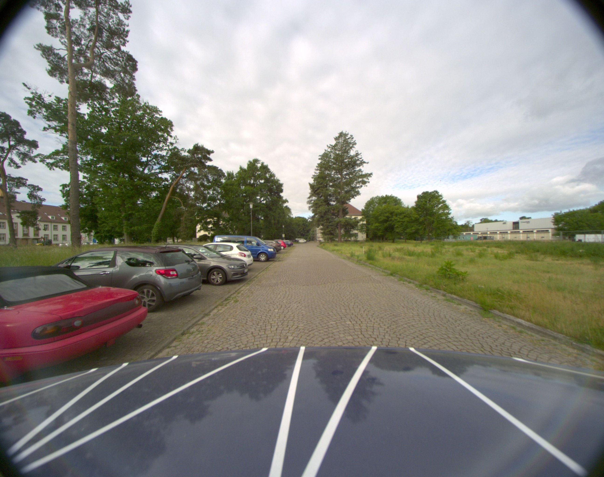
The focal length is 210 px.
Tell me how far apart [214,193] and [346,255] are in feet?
140

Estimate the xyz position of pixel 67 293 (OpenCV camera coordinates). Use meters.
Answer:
(-3.69, 0.83, 3.32)

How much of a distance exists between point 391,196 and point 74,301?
85.3 meters

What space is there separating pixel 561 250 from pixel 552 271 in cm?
621

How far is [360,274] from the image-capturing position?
10.2 meters

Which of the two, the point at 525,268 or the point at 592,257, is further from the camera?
the point at 592,257

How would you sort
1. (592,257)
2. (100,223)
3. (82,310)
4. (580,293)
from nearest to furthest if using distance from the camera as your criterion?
1. (82,310)
2. (580,293)
3. (592,257)
4. (100,223)

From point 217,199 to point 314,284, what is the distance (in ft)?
178

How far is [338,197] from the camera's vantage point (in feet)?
171

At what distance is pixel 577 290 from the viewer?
6471mm

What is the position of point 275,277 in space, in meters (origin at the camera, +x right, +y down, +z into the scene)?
(-1.25, 1.65, 9.57)

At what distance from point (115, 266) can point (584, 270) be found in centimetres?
1806

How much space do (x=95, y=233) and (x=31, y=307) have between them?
233 feet

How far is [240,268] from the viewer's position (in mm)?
7952

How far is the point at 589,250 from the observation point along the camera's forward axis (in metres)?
12.4

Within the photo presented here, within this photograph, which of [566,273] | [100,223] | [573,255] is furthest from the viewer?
[100,223]

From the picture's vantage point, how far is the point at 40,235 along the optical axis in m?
77.1

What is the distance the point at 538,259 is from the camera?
12474 millimetres

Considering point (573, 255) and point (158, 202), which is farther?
point (158, 202)

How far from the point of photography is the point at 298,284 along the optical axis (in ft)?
26.8

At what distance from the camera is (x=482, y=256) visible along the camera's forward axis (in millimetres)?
14053

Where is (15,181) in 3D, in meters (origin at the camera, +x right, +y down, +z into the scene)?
(-45.42, -9.37, 33.49)

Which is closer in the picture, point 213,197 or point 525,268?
point 525,268
